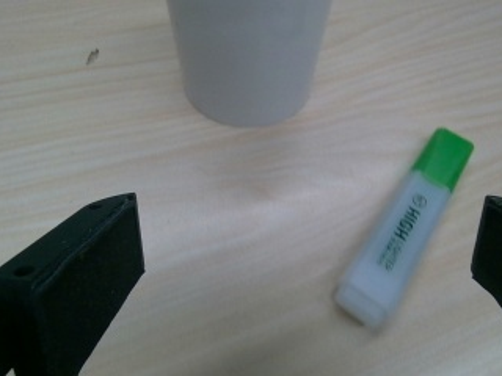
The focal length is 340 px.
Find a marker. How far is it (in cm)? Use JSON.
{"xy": [378, 273], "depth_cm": 14.6}
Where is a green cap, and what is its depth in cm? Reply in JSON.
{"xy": [443, 159], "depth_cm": 18.4}
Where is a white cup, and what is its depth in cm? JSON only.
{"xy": [250, 41], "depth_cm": 15.5}
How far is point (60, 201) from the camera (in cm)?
17.0
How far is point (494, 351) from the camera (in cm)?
14.8
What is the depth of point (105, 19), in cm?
24.9
